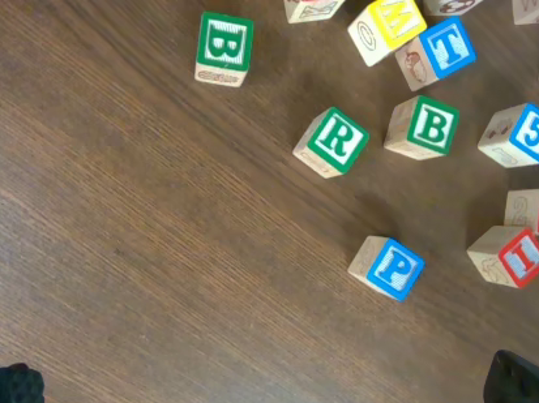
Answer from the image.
(1) quick one: does the yellow block near <397, 33> move right or left to get to the wooden block near <507, 253>?
A. right
B. left
Solution: A.
(2) When the green block near <226, 37> is moved to the wooden block near <507, 253>, does it go right or left in the photo?
A. right
B. left
Solution: A.
(3) Using the wooden block near <507, 253> as the anchor, which vertical direction in the image is the green block near <226, 37>? Select up or down.
A. down
B. up
Solution: B.
(4) With this view, which vertical direction should the gripper go to avoid bumping into the yellow block near <397, 33>?
A. up
B. down
Solution: B.
